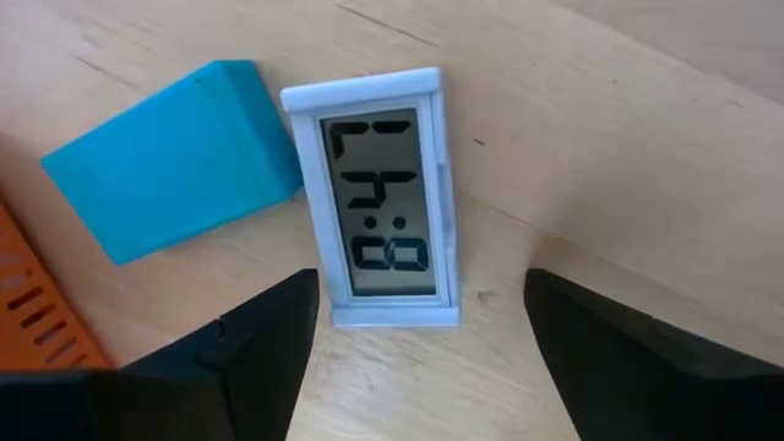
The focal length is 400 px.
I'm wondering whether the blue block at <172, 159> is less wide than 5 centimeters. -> yes
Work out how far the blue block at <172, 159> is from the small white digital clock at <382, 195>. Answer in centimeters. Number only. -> 5
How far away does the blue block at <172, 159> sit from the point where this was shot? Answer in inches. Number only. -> 4
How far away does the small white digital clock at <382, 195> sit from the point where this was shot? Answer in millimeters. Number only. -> 96
